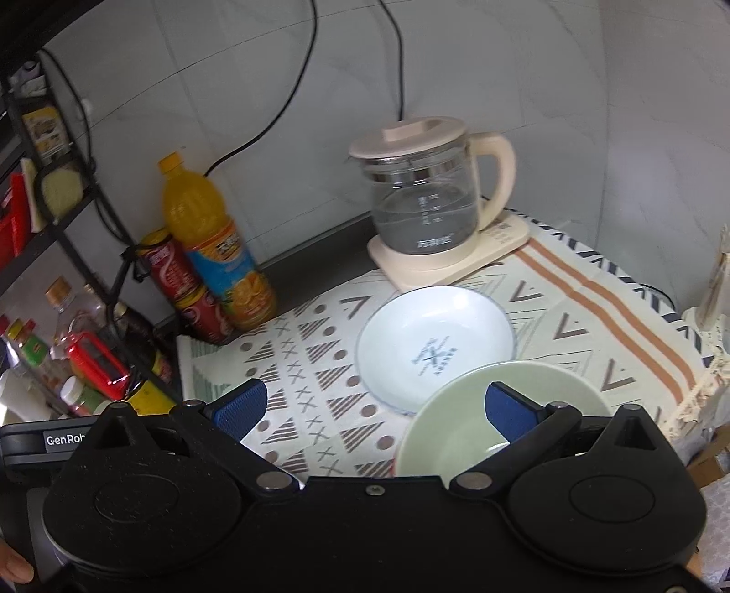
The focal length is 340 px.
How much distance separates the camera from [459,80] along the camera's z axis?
50.3 centimetres

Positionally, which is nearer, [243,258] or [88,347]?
[88,347]

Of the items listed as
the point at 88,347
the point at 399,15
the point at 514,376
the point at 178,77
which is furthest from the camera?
the point at 399,15

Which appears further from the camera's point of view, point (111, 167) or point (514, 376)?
point (111, 167)

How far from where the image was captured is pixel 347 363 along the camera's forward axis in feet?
1.36

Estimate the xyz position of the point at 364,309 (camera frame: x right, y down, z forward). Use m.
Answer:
(-0.014, 0.011, 0.469)

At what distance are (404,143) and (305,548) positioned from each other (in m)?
0.39

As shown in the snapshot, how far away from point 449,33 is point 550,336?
1.687 feet

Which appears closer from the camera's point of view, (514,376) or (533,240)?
(514,376)

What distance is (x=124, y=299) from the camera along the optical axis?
1.401 feet

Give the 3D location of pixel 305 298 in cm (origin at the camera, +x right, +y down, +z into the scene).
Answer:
(-10.6, -0.4, 51.7)

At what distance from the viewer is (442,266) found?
452 mm

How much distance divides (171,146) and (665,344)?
696 millimetres

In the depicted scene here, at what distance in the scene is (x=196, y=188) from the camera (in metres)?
0.37

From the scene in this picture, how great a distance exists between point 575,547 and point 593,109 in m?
1.01

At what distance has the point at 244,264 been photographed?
1.468 feet

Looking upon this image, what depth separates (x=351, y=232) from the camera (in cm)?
56.9

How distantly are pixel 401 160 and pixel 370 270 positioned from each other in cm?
20.3

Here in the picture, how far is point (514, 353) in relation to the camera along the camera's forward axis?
32.9 cm

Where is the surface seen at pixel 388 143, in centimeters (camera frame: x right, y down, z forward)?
(1.7, -19.0, 38.2)

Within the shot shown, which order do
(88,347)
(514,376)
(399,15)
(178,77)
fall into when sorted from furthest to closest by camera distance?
(399,15), (178,77), (88,347), (514,376)

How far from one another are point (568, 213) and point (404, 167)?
72.3cm

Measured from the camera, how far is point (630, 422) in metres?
0.07
